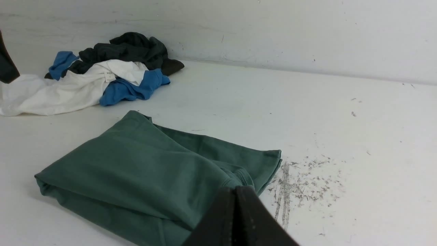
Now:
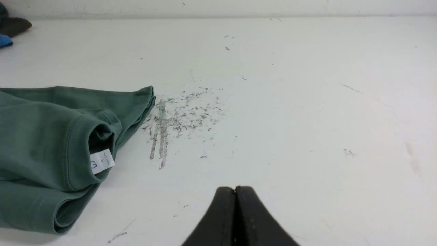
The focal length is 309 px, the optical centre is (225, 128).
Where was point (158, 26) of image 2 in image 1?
[287, 79]
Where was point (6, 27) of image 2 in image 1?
[166, 67]
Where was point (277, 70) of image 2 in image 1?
[406, 150]
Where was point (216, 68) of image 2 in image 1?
[340, 136]
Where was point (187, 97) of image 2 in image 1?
[309, 164]
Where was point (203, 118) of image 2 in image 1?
[324, 191]
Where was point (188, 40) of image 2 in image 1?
[315, 98]
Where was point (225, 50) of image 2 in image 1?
[351, 115]
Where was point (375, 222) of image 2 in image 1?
out of view
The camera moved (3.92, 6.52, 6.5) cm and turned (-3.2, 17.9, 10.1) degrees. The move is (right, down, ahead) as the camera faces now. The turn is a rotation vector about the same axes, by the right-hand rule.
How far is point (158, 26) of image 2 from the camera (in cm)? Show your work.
Match in image 1: (287, 79)
Lens distortion: small
Without the rotation = (287, 79) rotated by (3.2, -17.9, -10.1) degrees = (179, 60)
Parallax in y = 60 − 26 = 34 px
Pixels from centre = 60 − 128 = -68 px
Depth = (focal length × move down − pixels from centre × move ahead) / parallax = (309 × 6.52 − (-68) × 6.5) / 34 = (2014.68 − (-442)) / 34 = 2456.68 / 34 = 72.3 cm
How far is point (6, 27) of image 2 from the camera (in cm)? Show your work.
Match in image 1: (166, 67)
Lens distortion: small
Without the rotation = (166, 67) rotated by (3.2, -17.9, -10.1) degrees = (41, 62)
Parallax in x = 41 − 6 = 35 px
Pixels from centre = 41 − 225 = -184 px
Depth = (focal length × move right − pixels from centre × move ahead) / parallax = (309 × 3.92 − (-184) × 6.5) / 35 = (1211.28 − (-1196)) / 35 = 2407.28 / 35 = 68.8 cm
